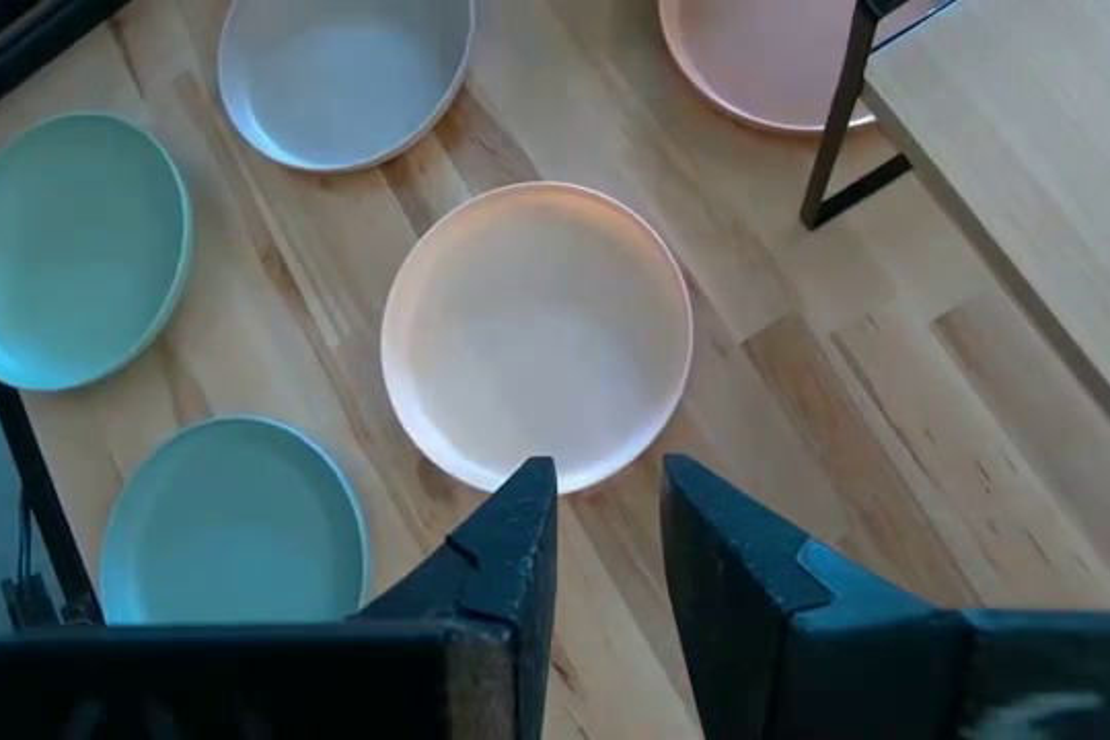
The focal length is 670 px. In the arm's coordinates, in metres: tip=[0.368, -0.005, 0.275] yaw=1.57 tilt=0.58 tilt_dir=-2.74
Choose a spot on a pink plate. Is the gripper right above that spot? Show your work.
Pink plate: at (755, 48)
Spot straight below the gripper: (689, 484)
Gap right in the picture ~ 0.049 m
Gap up in the picture ~ 0.263 m
Picture right, in the arm's axes = (cos(yaw), sin(yaw)) = (cos(1.57), sin(1.57)) = (0.001, 1.000)
Picture up, in the arm's axes = (-sin(yaw), cos(yaw)) = (-1.000, 0.001)
Move = gap right * picture right + gap up * picture up = 0.049 * (0.001, 1.000) + 0.263 * (-1.000, 0.001) = (-0.263, 0.049) m
Goal = tip + move = (0.368, -0.005) + (-0.263, 0.049) = (0.105, 0.044) m
Distance to move = sqrt((-0.263)**2 + 0.049**2) = 0.268 m
Lined up (within 0.02 m)? 0.268 >= 0.02, so no
